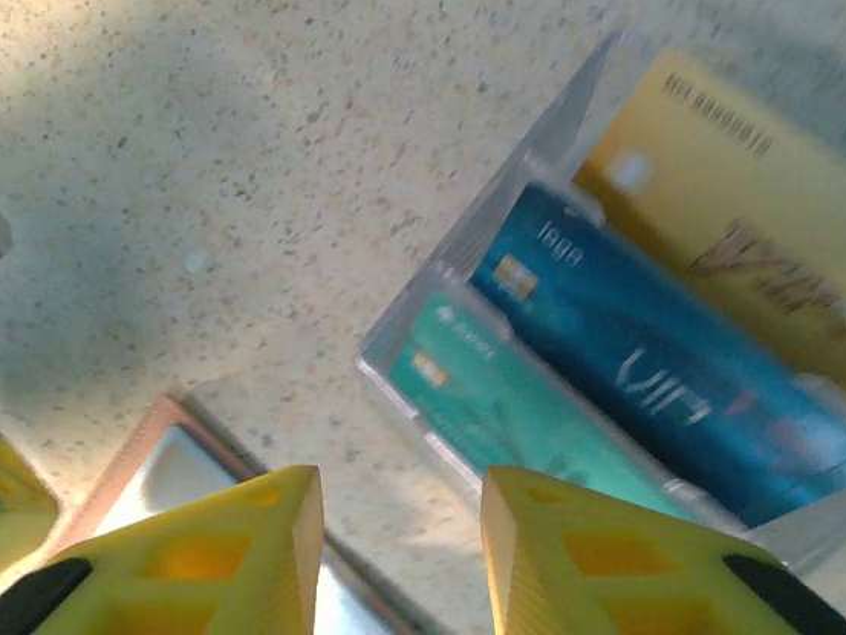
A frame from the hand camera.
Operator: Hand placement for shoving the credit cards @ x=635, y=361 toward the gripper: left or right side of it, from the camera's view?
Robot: right
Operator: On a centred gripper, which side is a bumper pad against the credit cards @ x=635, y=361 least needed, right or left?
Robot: left
